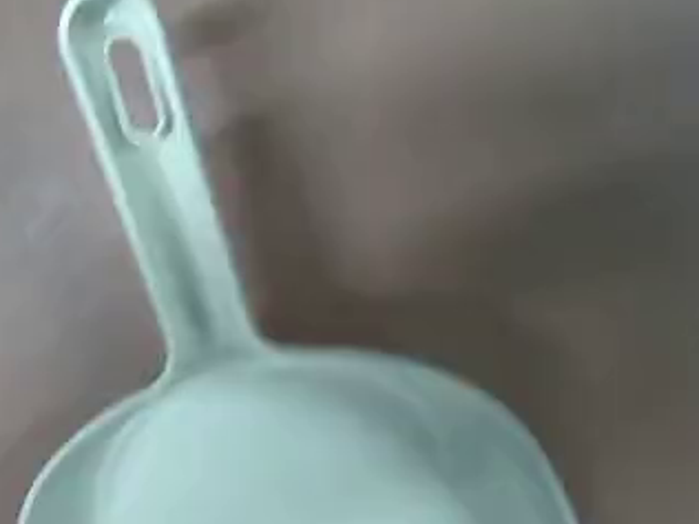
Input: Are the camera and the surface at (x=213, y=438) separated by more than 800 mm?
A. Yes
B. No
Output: B
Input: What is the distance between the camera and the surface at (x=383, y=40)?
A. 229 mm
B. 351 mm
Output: B
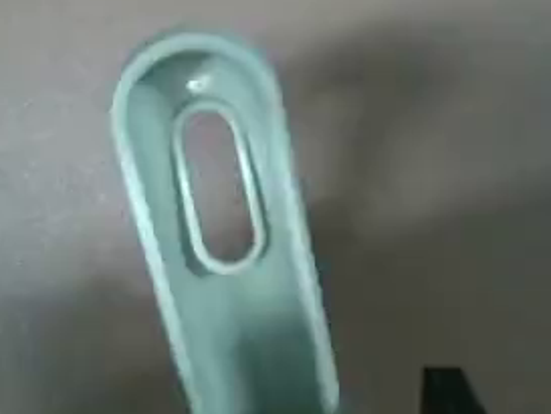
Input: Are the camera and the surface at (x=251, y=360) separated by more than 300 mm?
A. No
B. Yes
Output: A
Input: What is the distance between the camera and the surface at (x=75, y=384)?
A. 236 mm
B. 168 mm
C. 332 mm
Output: A
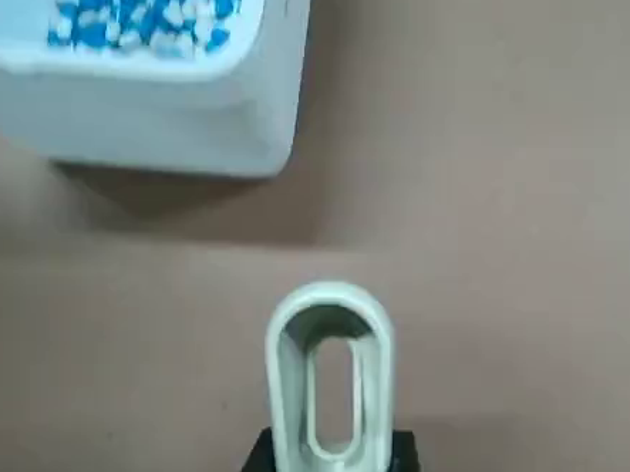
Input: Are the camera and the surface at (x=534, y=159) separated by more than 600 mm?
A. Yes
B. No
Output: B
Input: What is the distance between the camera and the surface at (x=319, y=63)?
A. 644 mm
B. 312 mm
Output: B
